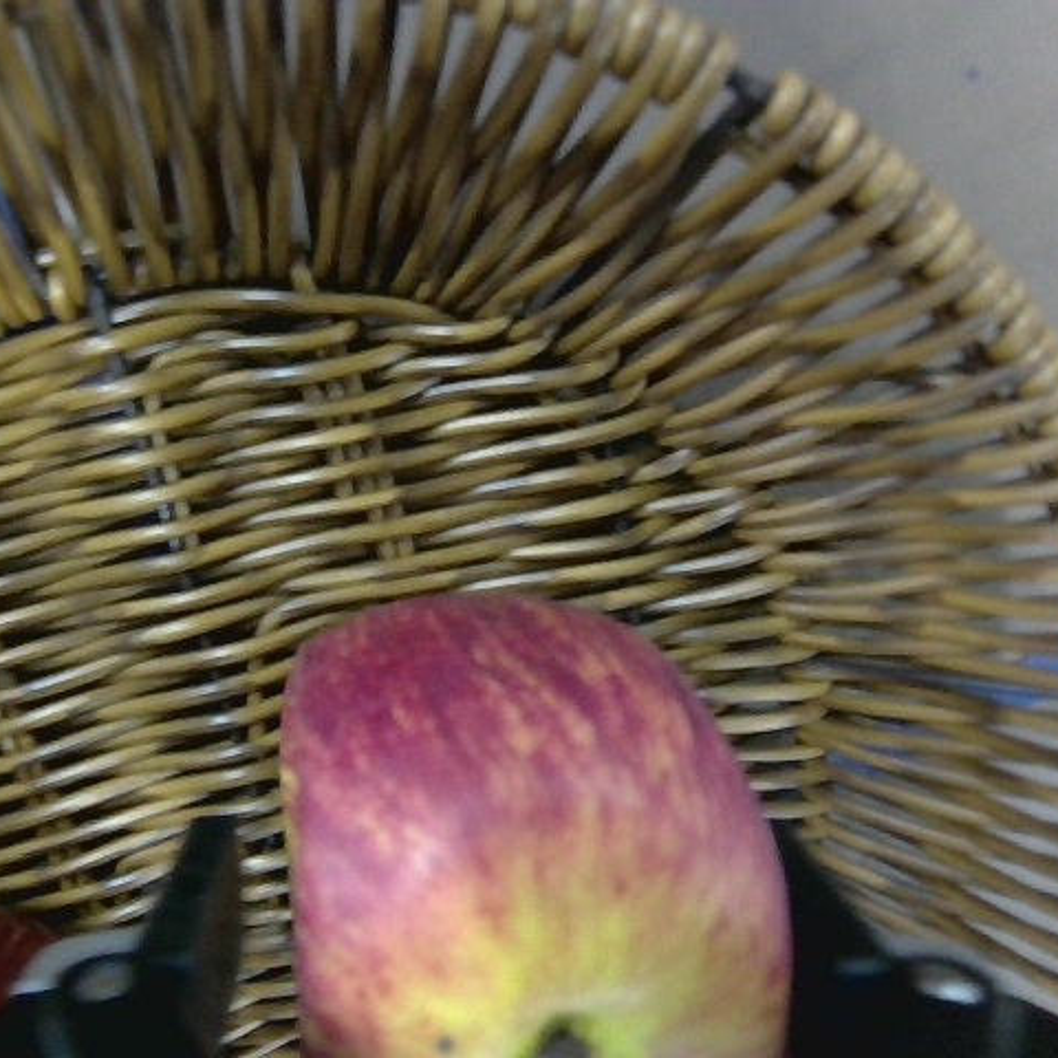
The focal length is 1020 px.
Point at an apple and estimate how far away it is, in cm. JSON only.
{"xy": [527, 836], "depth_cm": 10.0}
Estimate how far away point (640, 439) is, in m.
0.153
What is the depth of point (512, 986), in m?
0.099
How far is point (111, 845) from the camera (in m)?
0.161
